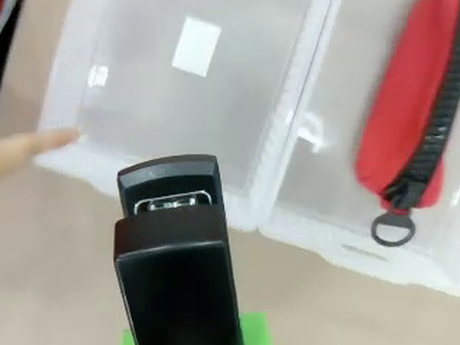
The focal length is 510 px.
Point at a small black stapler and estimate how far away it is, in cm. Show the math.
Pixel: (181, 313)
Opposite edges: (133, 335), (238, 319)
Apparent span = sqrt((238 - 133)^2 + (335 - 319)^2) = 106 px
Physical span ≈ 2.6 cm
Distance from the camera = focal length * physical span / apparent span = 510 * 2.6 / 106 = 12.5 cm
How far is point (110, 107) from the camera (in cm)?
48.6
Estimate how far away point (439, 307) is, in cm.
51.5
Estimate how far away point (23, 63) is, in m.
0.461
